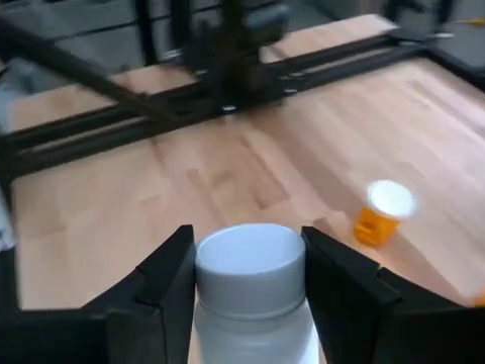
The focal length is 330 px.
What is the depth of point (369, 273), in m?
0.072
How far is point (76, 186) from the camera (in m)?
0.425
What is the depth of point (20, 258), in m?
0.359
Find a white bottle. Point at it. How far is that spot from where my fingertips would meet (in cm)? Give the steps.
Where the fingertips would meet: at (253, 238), depth ≈ 10.9 cm
White bottle: at (255, 328), depth ≈ 9.0 cm
Ahead = object depth - fingertip depth = 9.0 - 10.9 = -1.9 cm
Right of the fingertips ≈ -0.1 cm
Down from the fingertips ≈ 2.1 cm
Total distance = sqrt(ahead^2 + right^2 + down^2) = sqrt((-1.9)^2 + (-0.1)^2 + 2.1^2) = 2.8 cm
